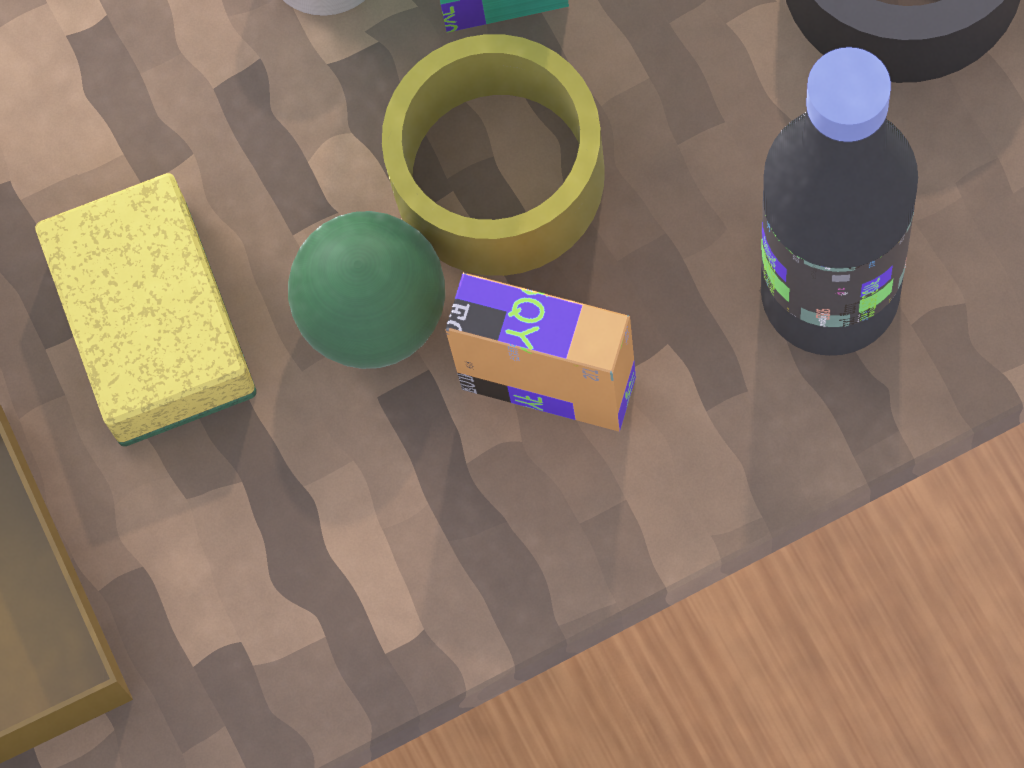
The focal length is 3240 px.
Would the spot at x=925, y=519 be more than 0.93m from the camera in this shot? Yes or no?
Yes.
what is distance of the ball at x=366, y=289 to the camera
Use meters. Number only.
1.34
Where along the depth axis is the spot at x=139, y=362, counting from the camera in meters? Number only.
1.36
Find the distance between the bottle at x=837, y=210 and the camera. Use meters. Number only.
1.23
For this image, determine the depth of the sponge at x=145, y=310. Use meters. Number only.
1.37
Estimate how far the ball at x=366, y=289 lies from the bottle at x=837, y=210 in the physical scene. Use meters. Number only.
0.21
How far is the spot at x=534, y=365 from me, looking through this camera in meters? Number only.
1.32
